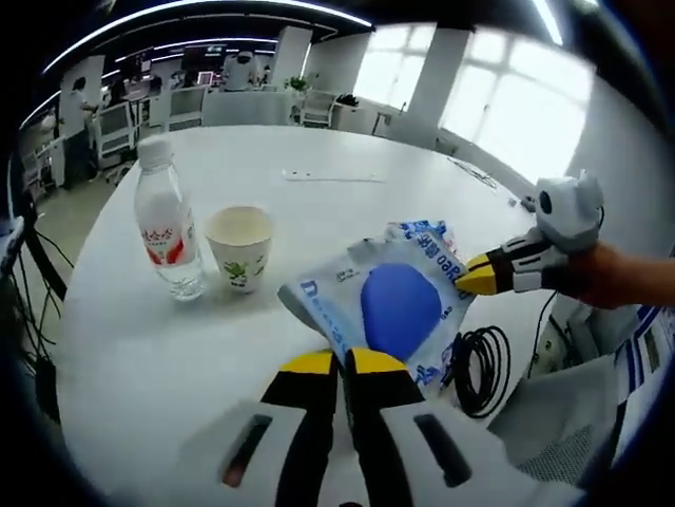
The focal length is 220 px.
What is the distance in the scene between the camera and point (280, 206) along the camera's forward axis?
15.27 inches

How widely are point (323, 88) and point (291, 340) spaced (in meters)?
5.48

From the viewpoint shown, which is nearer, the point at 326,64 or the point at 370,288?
the point at 370,288

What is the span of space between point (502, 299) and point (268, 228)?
1.407 feet

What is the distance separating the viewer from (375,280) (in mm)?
162

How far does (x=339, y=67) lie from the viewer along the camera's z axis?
11.858 feet

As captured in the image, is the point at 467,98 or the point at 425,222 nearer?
the point at 425,222

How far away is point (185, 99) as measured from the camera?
1.40 m

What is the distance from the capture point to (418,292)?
0.19 meters

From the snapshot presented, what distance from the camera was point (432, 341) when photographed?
176 millimetres

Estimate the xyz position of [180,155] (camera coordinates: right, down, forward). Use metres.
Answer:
(-0.473, -0.279, 0.471)

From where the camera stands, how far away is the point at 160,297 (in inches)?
7.65

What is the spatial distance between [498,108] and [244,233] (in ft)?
9.64

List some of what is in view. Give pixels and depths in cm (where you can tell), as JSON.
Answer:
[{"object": "desk", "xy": [158, 338]}, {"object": "person", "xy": [79, 100]}, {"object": "blue-and-white packet", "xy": [389, 301], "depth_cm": 15.8}]

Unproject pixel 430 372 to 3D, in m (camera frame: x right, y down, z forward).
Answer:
(0.074, 0.103, 0.161)

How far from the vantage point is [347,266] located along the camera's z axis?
156 millimetres

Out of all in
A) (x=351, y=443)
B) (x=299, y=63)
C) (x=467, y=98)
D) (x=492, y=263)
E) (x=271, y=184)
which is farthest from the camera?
(x=299, y=63)

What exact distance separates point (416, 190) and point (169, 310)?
656 mm
